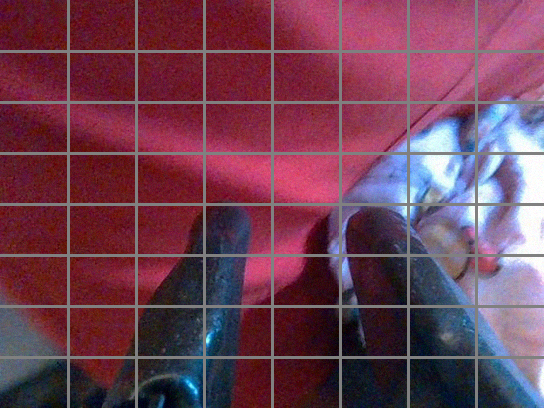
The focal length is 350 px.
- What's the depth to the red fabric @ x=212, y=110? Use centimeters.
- 11 cm
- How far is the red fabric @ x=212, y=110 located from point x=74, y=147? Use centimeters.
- 4 cm
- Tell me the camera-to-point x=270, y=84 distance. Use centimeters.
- 11 cm
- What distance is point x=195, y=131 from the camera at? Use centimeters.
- 12 cm
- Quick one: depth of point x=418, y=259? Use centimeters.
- 7 cm
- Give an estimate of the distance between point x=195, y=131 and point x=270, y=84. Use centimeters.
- 3 cm
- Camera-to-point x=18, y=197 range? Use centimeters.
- 11 cm
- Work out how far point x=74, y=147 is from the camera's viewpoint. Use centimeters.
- 10 cm
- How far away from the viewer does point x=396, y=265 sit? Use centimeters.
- 7 cm
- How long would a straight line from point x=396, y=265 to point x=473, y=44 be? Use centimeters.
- 17 cm
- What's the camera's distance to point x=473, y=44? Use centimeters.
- 19 cm
